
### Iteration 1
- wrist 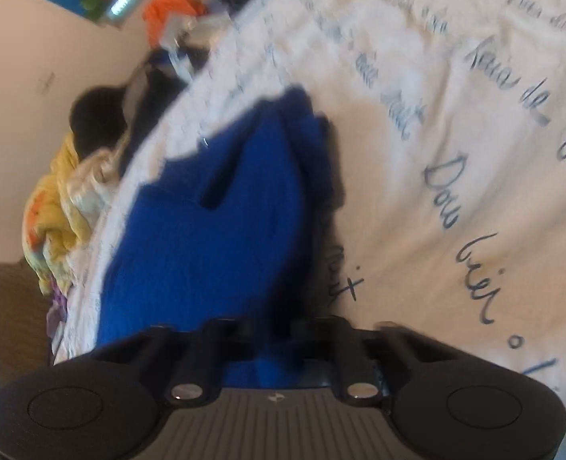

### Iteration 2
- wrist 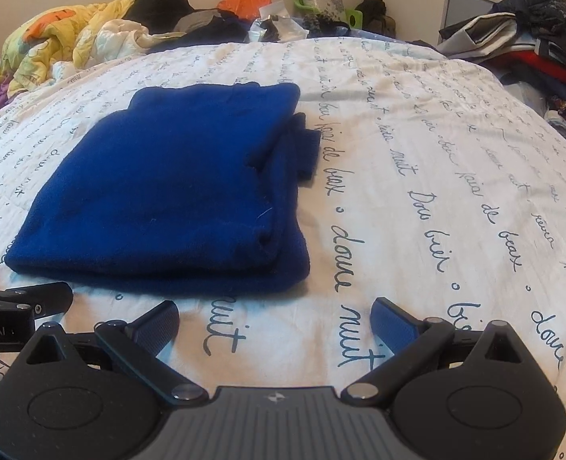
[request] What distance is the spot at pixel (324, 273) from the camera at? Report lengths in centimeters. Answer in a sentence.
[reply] Relative to the camera, the spot at pixel (324, 273) sits at a depth of 17.3 centimetres.
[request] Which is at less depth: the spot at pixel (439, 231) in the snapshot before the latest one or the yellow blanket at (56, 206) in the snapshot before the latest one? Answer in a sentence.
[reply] Out of the spot at pixel (439, 231) in the snapshot before the latest one and the yellow blanket at (56, 206) in the snapshot before the latest one, closest to the camera is the spot at pixel (439, 231) in the snapshot before the latest one.
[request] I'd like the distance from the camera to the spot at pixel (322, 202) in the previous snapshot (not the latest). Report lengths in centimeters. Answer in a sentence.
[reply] From the look of it, the spot at pixel (322, 202) in the previous snapshot (not the latest) is 16.6 centimetres from the camera.
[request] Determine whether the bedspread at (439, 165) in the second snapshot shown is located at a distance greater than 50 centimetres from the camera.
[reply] No.
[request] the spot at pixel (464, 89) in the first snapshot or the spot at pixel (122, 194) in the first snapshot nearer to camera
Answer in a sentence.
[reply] Looking at the spot at pixel (464, 89) in the first snapshot and the spot at pixel (122, 194) in the first snapshot, the camera sits closer to the spot at pixel (464, 89) in the first snapshot.
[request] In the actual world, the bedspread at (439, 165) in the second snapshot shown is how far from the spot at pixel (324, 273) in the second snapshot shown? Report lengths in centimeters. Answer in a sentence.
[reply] The straight-line distance between the bedspread at (439, 165) in the second snapshot shown and the spot at pixel (324, 273) in the second snapshot shown is 18.3 centimetres.
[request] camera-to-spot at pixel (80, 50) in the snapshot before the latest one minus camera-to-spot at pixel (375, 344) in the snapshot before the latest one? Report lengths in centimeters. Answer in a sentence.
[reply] The additional distance from the camera to the spot at pixel (80, 50) in the snapshot before the latest one, beyond the spot at pixel (375, 344) in the snapshot before the latest one, is 134.8 centimetres.
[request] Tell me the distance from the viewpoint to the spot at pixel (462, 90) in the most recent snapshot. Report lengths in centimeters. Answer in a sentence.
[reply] The spot at pixel (462, 90) in the most recent snapshot is at a depth of 48.0 centimetres.
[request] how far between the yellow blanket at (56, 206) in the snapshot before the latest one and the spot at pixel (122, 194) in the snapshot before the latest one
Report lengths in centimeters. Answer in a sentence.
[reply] From the yellow blanket at (56, 206) in the snapshot before the latest one to the spot at pixel (122, 194) in the snapshot before the latest one it is 47.3 centimetres.
